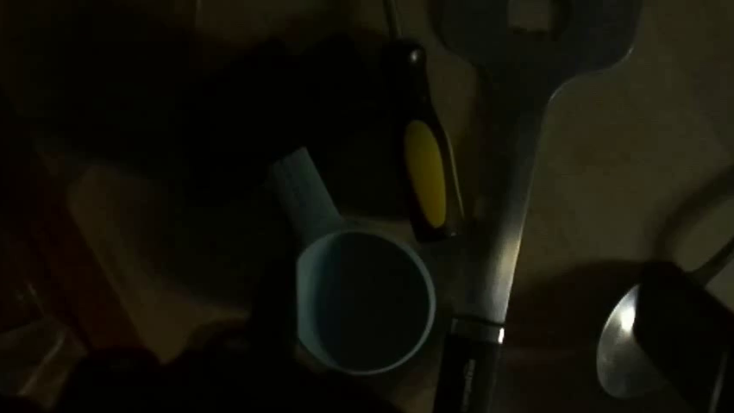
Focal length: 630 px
In this picture, how far from the camera is the slim screwdriver located at (426, 172)? Round it. About 29 cm.
Which is nearer to the camera, would you say: the spot at (436, 208) or the spot at (195, 253)? The spot at (436, 208).
Depth to the broad slotted metal spatula located at (511, 188), please. Round it. About 31 cm.
Find the distance between the spot at (306, 35) and the camera. Round it. About 32 cm.
If I drew a straight line from the broad slotted metal spatula located at (511, 188) to the slim screwdriver located at (426, 172), how long would it be? Round it. About 5 cm.
What is the distance between the camera and the spot at (637, 192)? Round it. About 30 cm.
How far back from the lens is the spot at (479, 322)? Round it. About 29 cm.
